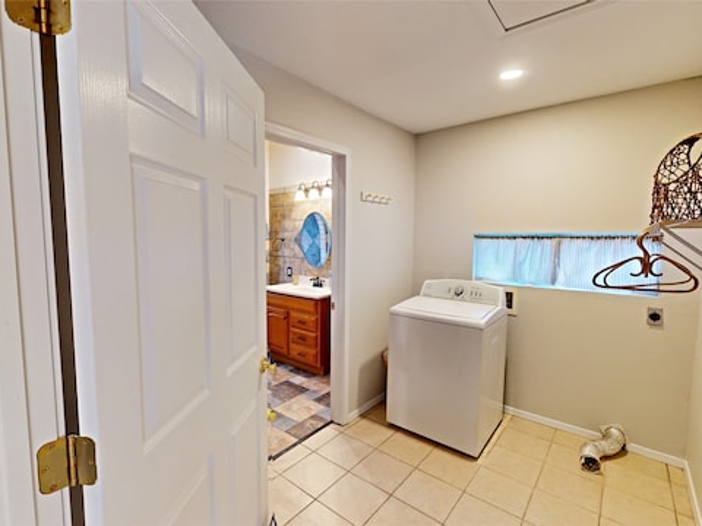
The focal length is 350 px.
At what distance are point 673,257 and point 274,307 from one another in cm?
312

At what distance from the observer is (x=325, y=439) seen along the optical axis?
8.00 feet

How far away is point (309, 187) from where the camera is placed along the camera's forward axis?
3.86 m

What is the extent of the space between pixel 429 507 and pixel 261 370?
1271 mm

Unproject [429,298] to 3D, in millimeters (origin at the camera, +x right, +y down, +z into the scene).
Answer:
(600, 281, 2798)

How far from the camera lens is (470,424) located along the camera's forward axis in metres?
2.26

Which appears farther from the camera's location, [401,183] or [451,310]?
[401,183]

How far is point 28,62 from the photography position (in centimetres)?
49

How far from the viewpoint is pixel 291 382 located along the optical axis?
11.0 ft

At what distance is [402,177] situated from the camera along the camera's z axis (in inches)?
121

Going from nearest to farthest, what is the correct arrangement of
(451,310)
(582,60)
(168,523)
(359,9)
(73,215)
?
(73,215), (168,523), (359,9), (582,60), (451,310)

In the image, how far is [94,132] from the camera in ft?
1.80

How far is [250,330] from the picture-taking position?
1.23 m

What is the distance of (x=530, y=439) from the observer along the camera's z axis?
2515mm

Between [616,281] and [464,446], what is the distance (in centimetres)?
151

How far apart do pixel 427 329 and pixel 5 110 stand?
2243 millimetres

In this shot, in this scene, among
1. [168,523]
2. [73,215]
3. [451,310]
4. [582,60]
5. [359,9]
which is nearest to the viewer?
[73,215]

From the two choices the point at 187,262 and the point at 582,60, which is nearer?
the point at 187,262

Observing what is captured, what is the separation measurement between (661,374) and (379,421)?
5.94ft

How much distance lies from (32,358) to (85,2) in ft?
1.86

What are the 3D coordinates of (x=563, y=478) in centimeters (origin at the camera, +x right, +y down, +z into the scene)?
(123, 125, 213)

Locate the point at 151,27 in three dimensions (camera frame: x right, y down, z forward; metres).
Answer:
(-0.40, -0.47, 0.68)

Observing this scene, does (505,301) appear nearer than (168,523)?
No
